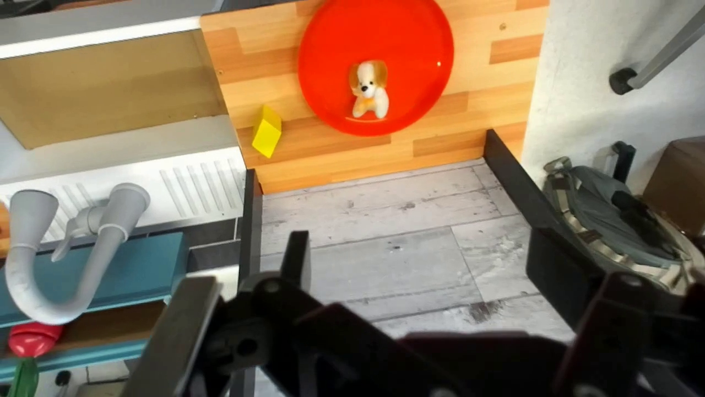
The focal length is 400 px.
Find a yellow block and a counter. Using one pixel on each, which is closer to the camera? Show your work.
Yellow block: pixel (267, 132), depth ≈ 48.6 cm
Counter: pixel (325, 151), depth ≈ 54.9 cm
Comparison: 48.6 < 54.9
Closer: yellow block
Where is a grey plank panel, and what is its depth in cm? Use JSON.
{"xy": [396, 259], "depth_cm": 46.2}
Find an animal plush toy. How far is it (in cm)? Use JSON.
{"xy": [370, 91], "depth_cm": 45.2}
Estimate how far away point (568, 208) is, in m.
1.20
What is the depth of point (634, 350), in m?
0.09
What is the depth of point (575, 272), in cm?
13.0
